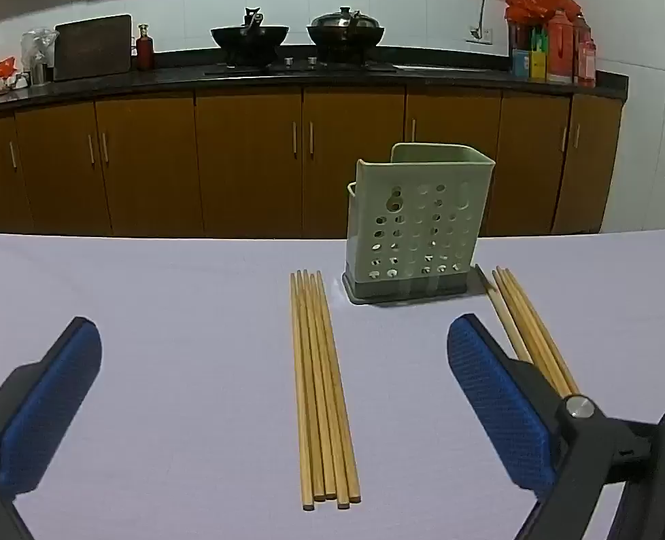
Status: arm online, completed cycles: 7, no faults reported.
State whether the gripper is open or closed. The gripper is open.
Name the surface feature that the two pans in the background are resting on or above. the stove on the dark countertop
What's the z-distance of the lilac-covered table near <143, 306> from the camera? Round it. about 0.4m
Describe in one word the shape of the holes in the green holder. Round
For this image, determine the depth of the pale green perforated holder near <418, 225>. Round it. about 0.4m
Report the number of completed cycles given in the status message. The status message reports 7 completed cycles.
